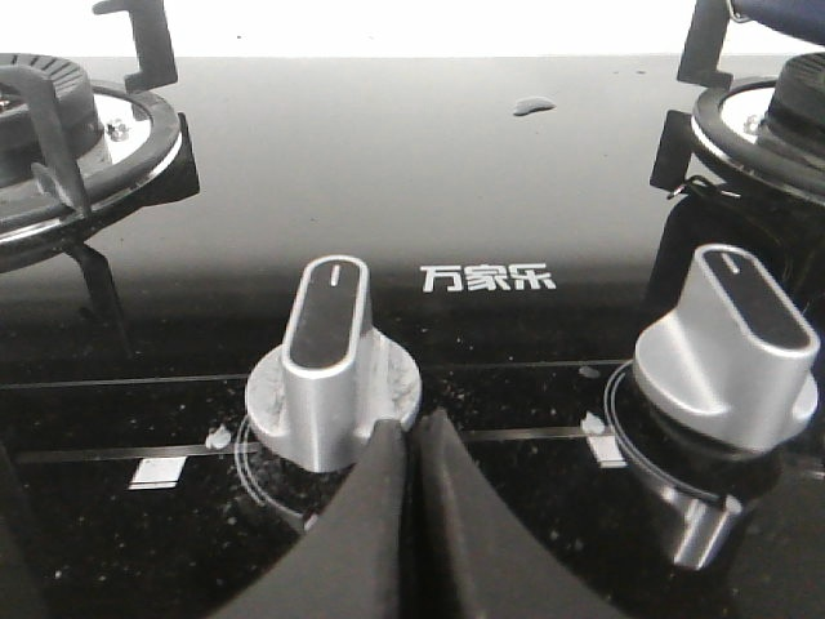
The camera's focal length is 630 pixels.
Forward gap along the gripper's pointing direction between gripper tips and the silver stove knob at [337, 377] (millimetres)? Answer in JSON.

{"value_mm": 17}

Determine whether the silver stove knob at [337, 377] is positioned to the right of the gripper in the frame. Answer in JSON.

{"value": false}

